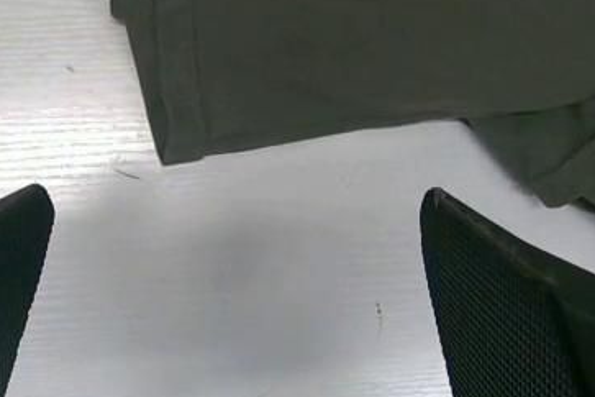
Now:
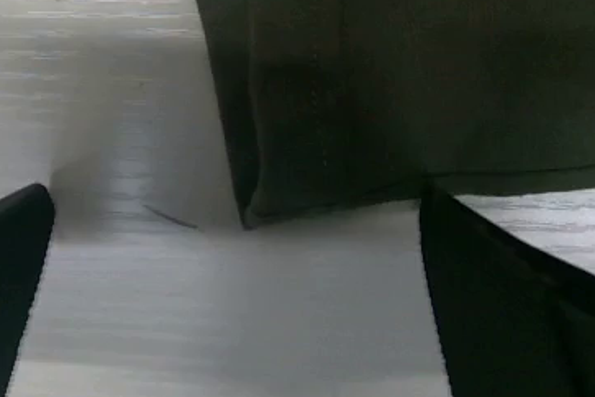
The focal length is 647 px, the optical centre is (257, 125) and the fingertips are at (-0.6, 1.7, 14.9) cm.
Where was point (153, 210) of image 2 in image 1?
[117, 171]
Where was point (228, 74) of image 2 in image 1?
[150, 90]
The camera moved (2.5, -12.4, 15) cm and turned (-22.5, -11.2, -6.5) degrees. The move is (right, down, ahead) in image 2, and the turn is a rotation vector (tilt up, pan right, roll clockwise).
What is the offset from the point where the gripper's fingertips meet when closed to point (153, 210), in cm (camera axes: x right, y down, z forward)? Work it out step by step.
Same point in image 1: (117, 171)
Lens distortion: small
With the camera's turn undone = (117, 171) rotated by (22.5, 11.2, 6.5) degrees = (253, -99)
Parallax in y = -99 - 210 = -309 px
Pixels from centre = -99 - 125 = -224 px
Depth = (focal length × move down - pixels from centre × move ahead) / parallax = (647 × (-12.4) - (-224) × 15) / (-309) = (-8022.8 - (-3360)) / (-309) = -4662.8 / (-309) = 15.1 cm
Right of the camera = (x - centre x) × depth / focal length = (153 - 257) × 15.1 / 647 = -2.4 cm
Down from the camera = (y - centre y) × depth / focal length = (210 - 125) × 15.1 / 647 = 2.0 cm
From the fingertips = (right, down, depth) - fingertips = (-2.4, 2.0, 15.1) - (-0.6, 1.7, 14.9) = (-1.8, 0.3, 0.2) cm
Is that point where the fingertips would close? yes
